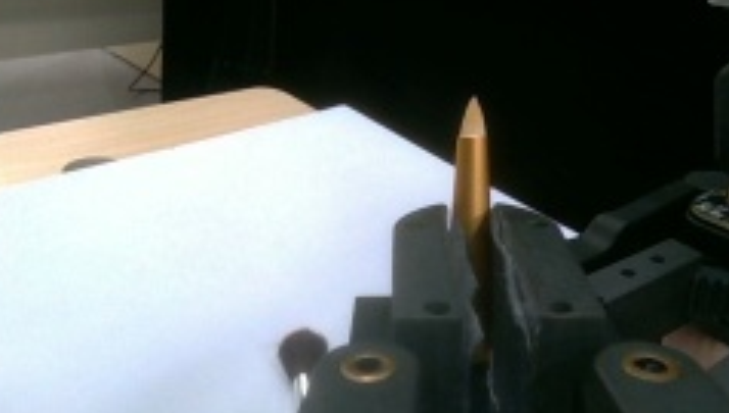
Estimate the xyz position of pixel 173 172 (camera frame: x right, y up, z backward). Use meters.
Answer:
(-0.137, 0.024, -0.492)

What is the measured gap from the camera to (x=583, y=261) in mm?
170

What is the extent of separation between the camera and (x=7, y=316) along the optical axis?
1.117 ft

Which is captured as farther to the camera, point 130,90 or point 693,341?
point 130,90

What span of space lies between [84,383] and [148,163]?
0.21 metres

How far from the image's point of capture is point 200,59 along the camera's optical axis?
1496 millimetres

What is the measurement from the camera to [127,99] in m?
2.08

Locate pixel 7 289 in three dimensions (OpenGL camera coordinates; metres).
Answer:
(-0.185, -0.043, -0.357)

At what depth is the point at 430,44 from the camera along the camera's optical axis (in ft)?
4.17

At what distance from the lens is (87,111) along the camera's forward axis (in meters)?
1.98

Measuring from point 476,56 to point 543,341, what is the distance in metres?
1.18

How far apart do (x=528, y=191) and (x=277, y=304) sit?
893 millimetres

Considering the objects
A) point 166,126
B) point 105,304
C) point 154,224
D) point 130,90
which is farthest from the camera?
point 130,90

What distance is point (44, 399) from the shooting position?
302 mm

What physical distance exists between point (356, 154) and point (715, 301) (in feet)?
1.43

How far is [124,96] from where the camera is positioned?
2069 mm

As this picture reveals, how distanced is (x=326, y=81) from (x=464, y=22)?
0.40 meters

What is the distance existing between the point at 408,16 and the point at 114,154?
870 millimetres

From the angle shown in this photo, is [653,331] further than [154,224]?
No

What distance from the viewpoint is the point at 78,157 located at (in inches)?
20.45

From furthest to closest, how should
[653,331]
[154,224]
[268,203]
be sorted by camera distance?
[268,203] → [154,224] → [653,331]

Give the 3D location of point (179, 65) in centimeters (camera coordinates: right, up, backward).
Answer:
(-39.9, 30.6, -148.0)

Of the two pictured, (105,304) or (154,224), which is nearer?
(105,304)
